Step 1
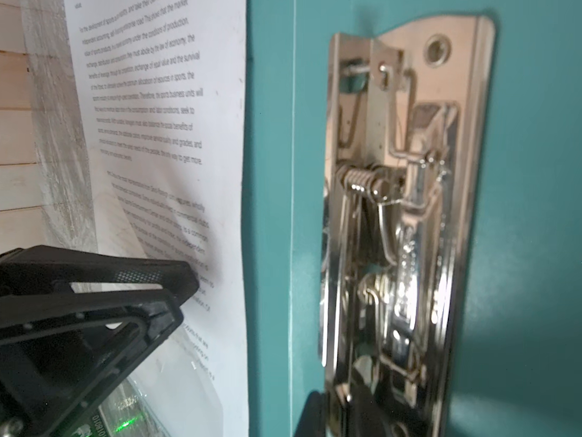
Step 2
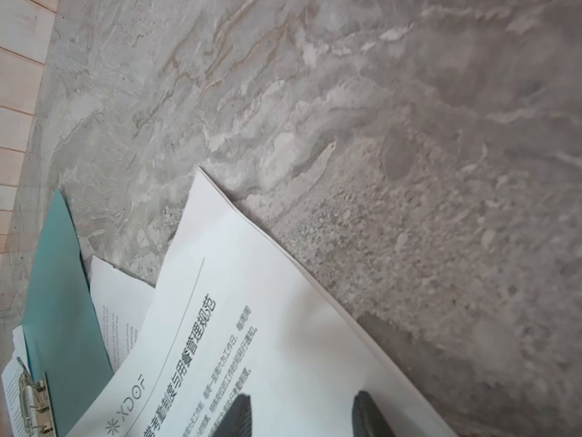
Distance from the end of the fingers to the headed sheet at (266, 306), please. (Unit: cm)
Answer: 3.9
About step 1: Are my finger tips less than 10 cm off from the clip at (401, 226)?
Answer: Yes
